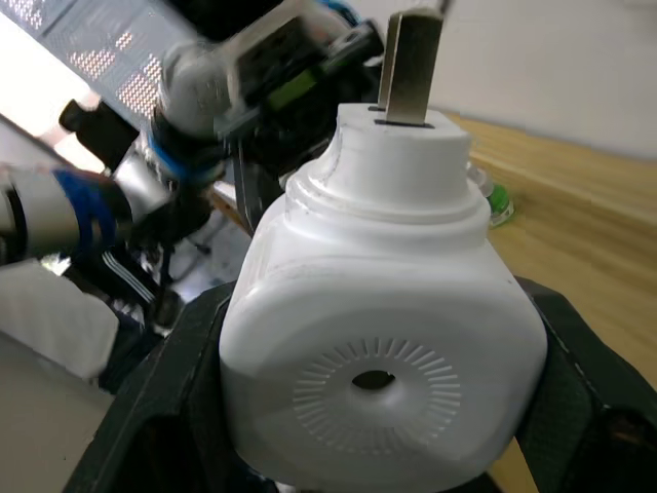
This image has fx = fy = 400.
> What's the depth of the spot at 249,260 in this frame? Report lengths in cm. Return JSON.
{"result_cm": 7.6}
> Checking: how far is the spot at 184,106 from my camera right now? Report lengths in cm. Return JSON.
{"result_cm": 25.4}
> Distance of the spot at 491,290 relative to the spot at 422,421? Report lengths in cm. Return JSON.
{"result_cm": 2.9}
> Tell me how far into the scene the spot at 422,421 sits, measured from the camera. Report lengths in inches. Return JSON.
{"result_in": 2.9}
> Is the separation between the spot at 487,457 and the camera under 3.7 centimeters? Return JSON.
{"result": false}
